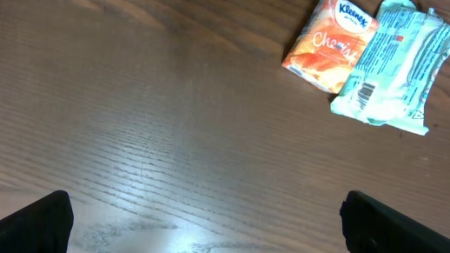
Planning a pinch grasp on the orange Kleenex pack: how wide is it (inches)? roughly 2.1in
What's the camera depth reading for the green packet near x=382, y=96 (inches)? roughly 9.8in
